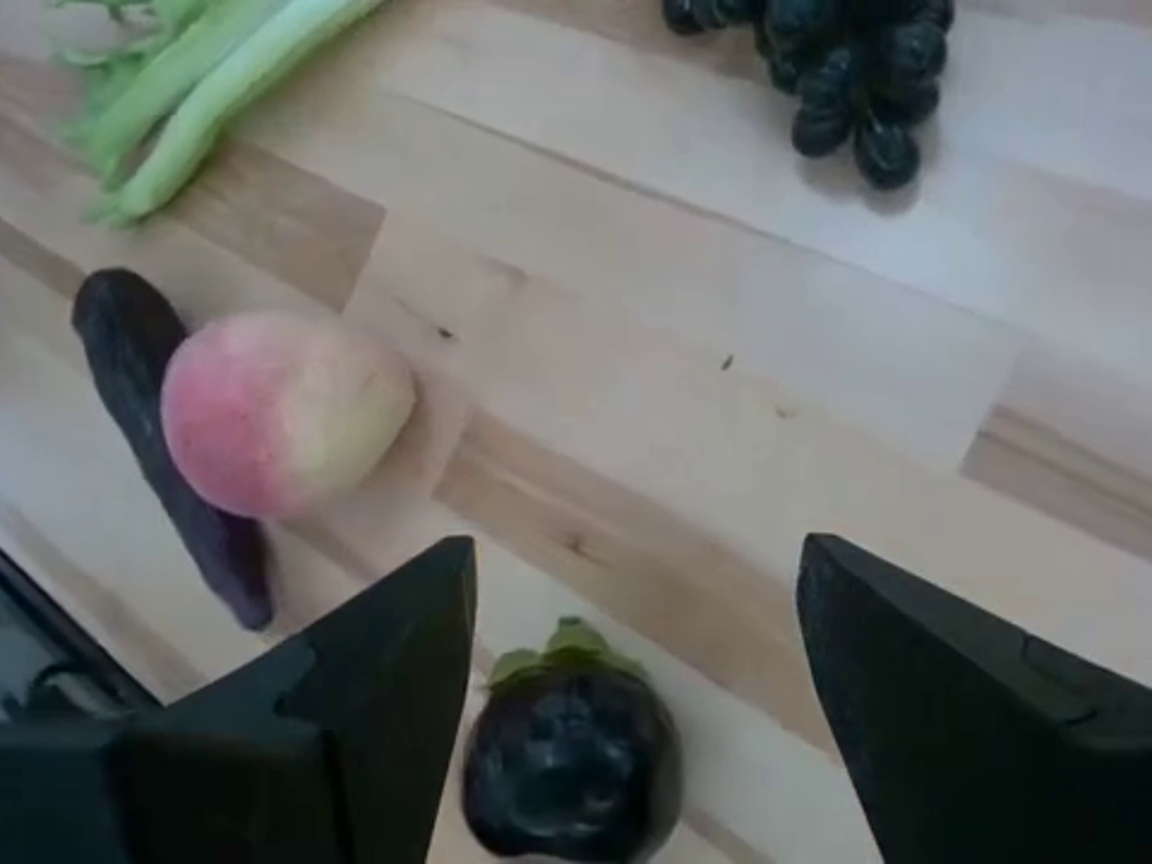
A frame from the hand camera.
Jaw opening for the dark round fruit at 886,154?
0.017 m

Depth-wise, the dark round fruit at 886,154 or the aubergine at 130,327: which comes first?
The dark round fruit

